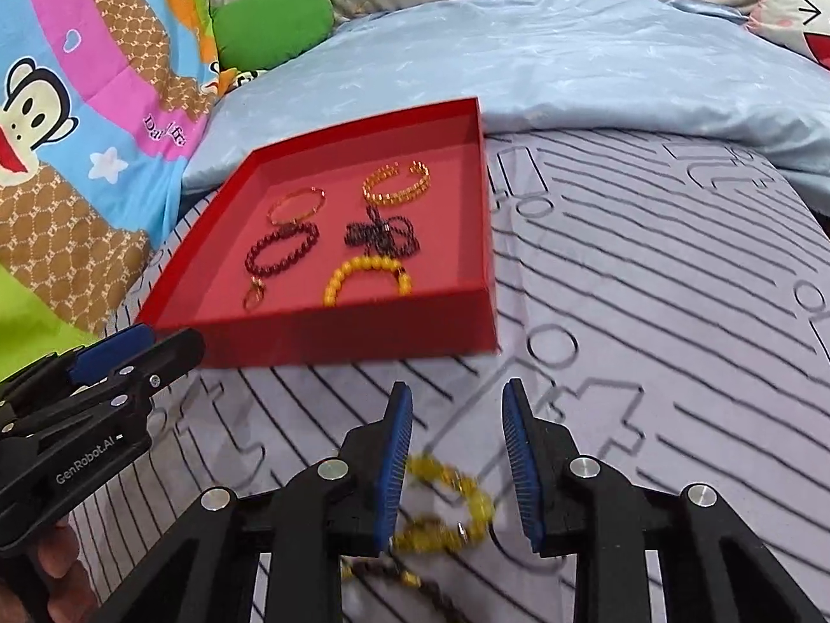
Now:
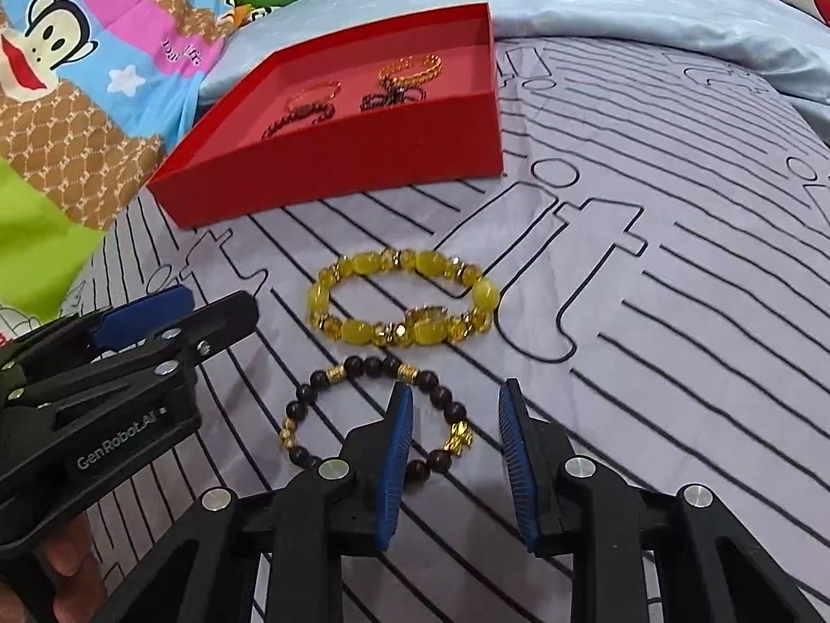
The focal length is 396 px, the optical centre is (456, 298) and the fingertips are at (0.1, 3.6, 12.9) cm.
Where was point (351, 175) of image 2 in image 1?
[340, 351]
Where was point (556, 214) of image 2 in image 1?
[553, 405]
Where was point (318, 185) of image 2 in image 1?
[306, 356]
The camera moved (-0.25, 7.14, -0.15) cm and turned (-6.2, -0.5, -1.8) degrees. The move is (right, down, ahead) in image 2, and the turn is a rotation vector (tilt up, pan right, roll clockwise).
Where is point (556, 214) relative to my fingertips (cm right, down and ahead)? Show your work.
Same point in image 1: (553, 405)
Lens distortion: small
Without the rotation = (553, 405) rotated by (6.2, 0.5, 1.8) degrees = (552, 363)
Shift in y = 363 - 214 = 149 px
Pixels from centre = 363 - 298 = 65 px
Depth = (focal length * move down - pixels from centre * move ahead) / shift = (396 * 7.14 - 65 * (-0.15)) / 149 = (2827.44 - (-9.75)) / 149 = 2837.19 / 149 = 19.0 cm
Right of the camera: about 5.1 cm
Down from the camera: about -4.2 cm
Offset = (right, down, depth) - fingertips = (5.1, -4.2, 19.0) - (0.1, 3.6, 12.9) = (5.0, -7.8, 6.1) cm
Between the fingers? no
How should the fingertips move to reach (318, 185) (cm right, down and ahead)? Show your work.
Same point in image 1: (306, 356)
Lens distortion: too large to triangulate
Depth: about 21.1 cm
Right of the camera: about -7.9 cm
Down from the camera: about -6.5 cm
Offset = (right, down, depth) - fingertips = (-7.9, -6.5, 21.1) - (0.1, 3.6, 12.9) = (-8.0, -10.1, 8.2) cm
Between the fingers? no
